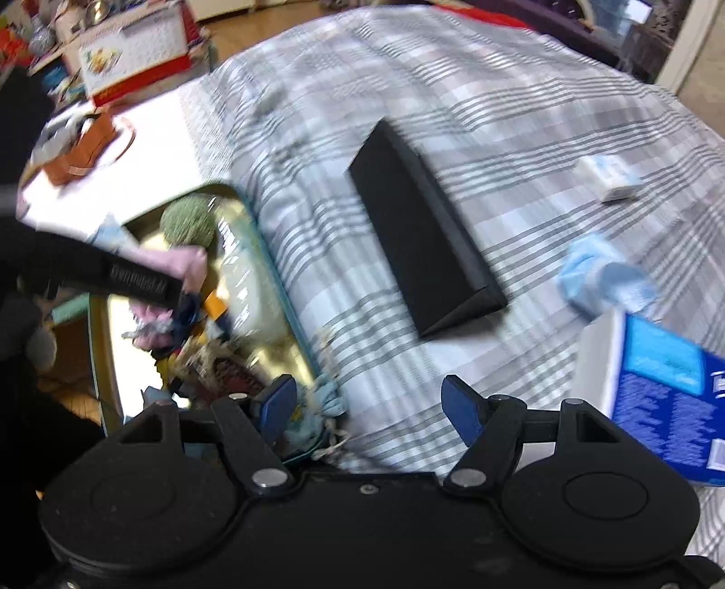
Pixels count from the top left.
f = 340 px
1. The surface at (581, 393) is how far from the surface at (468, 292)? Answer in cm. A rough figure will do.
Approximately 10 centimeters.
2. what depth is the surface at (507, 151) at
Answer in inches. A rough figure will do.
Approximately 12 inches.
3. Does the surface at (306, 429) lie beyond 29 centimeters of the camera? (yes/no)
No.
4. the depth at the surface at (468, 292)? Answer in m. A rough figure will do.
Approximately 0.18 meters.
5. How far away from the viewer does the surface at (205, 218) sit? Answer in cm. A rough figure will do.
Approximately 30 centimeters.
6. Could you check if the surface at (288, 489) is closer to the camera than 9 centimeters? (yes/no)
Yes.
